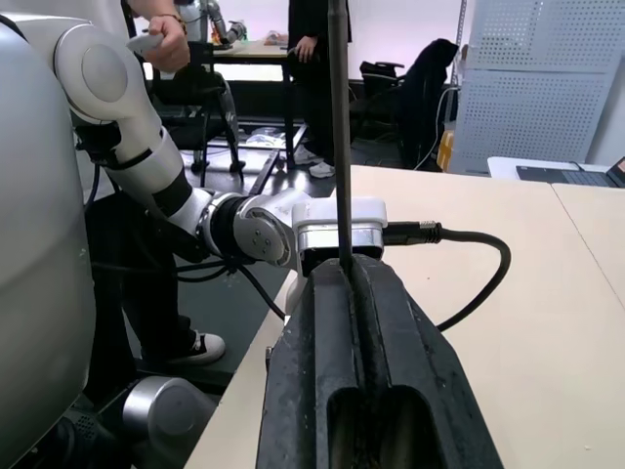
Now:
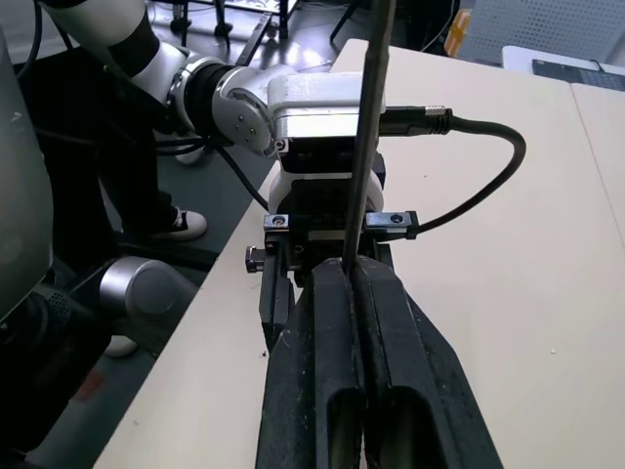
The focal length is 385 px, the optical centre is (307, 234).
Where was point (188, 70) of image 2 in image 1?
[214, 205]
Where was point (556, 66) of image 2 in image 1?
[538, 170]
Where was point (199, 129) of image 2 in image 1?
[224, 252]
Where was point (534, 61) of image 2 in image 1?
[518, 167]
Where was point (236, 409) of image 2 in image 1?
out of view
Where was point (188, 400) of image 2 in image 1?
out of view
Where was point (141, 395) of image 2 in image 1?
out of view
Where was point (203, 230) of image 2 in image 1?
[221, 352]
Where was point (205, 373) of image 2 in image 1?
out of view
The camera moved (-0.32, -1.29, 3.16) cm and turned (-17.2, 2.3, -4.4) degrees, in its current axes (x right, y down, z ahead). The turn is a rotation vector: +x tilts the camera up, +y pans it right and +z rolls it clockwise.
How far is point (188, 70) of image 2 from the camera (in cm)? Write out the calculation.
In image 1: (214, 205)
Lens distortion: small
Corrected for the turn = (214, 205) rotated by (17.2, -2.3, 4.4) degrees = (197, 73)
Disparity in x = 197 - 188 = 9 px, too small to triangulate
Depth ≈ 31.3 cm
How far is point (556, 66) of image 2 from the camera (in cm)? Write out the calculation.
In image 1: (538, 170)
Lens distortion: small
Corrected for the turn = (538, 170) rotated by (17.2, -2.3, 4.4) degrees = (547, 64)
Disparity in x = 547 - 556 = -9 px, too small to triangulate
Depth ≈ 95.9 cm
